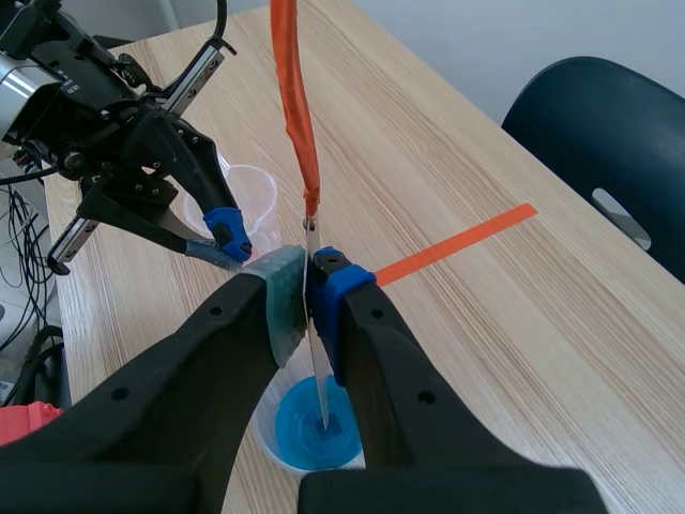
How far off is pixel 348,131 from pixel 583,396?
[1] 17 in
[2] 30 in
Answer: 1
Calculate the distance from pixel 406,305 to pixel 34,381.
[1] 24 in
[2] 5 in
[3] 11 in
Answer: 1
Which object has the greater depth, pixel 406,305 or pixel 348,131?
[1] pixel 406,305
[2] pixel 348,131
Answer: 2
ok so pixel 34,381 and pixel 453,247, which one is further away from the camera in this shot
[1] pixel 453,247
[2] pixel 34,381
Answer: 2
Depth comparison between pixel 453,485 and pixel 173,239: which is farther?
[1] pixel 453,485
[2] pixel 173,239
Answer: 2
How far does pixel 583,396 lie from the point of view of this shot?
[1] 66 in
[2] 15 in
[3] 40 in
[4] 24 in
Answer: 2
Not the pixel distance, the real one: how far is pixel 453,247 from pixel 453,485?
[1] 17 in
[2] 9 in
[3] 33 in
Answer: 1
